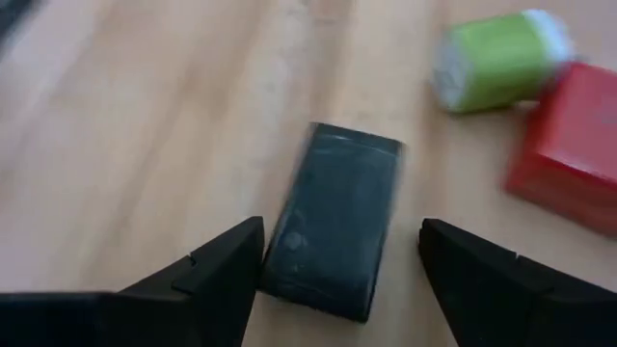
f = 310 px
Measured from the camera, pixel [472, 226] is 0.105 meters away.
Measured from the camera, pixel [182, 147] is 0.127 meters away.
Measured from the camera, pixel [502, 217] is 0.105 meters away.
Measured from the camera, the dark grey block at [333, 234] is 0.092 meters away.
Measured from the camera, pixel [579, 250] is 0.099 meters away.
